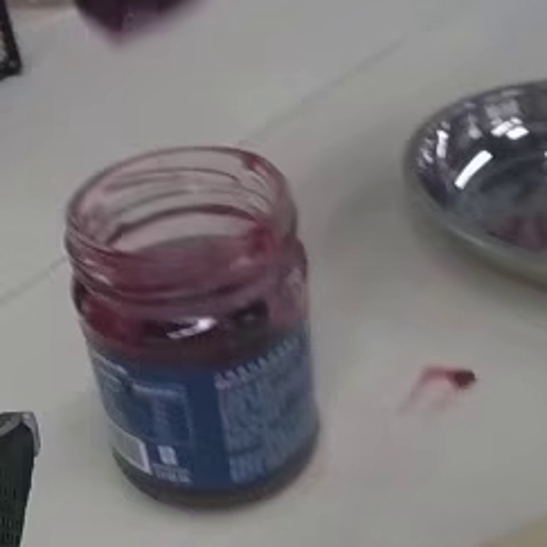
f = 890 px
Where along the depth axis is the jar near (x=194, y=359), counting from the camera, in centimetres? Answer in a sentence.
Seen from the camera, the jar near (x=194, y=359) lies at a depth of 20.0cm.

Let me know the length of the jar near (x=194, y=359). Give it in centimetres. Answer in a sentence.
End to end, the jar near (x=194, y=359) spans about 9.0cm.

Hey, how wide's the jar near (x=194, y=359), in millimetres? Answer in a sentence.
For the jar near (x=194, y=359), the width is 51mm.

